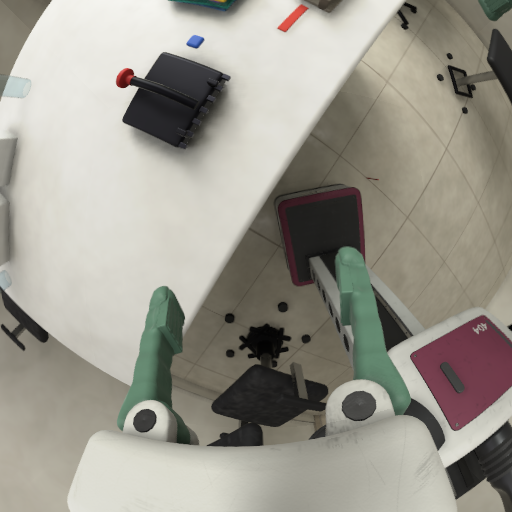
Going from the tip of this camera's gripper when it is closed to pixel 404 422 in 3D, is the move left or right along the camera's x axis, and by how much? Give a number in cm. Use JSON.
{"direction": "right", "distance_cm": 3.0}

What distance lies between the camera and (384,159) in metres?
1.01

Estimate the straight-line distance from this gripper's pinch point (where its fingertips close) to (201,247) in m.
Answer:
0.28

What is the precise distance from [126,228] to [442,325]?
0.59 metres

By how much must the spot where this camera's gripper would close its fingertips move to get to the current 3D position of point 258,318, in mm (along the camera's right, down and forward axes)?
(18, 393, 1274)

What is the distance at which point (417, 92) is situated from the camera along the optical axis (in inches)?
32.07

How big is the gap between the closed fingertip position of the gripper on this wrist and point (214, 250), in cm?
27.9

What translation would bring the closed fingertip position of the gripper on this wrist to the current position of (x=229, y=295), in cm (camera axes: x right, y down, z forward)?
(-16.3, 22.5, 120.1)

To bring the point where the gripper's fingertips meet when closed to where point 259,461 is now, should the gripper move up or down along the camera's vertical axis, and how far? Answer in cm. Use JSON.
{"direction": "down", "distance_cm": 2.0}

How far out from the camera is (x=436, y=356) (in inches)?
8.02

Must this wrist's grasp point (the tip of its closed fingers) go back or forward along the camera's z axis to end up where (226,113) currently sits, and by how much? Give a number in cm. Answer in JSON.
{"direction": "forward", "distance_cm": 17.2}

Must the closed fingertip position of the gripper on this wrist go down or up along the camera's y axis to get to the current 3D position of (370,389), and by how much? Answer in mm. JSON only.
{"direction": "down", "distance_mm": 17}

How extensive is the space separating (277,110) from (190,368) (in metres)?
1.88

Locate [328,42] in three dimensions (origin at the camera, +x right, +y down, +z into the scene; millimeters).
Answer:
(130, -384, 244)

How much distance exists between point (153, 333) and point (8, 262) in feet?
2.85

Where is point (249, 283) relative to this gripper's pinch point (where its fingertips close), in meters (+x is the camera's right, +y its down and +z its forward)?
(-0.038, 0.145, 1.168)

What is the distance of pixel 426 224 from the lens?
3.786 ft

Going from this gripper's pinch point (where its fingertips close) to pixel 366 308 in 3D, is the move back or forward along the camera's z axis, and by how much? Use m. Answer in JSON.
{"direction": "back", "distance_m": 0.055}

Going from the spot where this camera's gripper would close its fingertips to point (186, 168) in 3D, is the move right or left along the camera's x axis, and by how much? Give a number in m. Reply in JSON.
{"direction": "left", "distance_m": 0.118}

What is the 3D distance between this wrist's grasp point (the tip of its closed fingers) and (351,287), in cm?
6.1
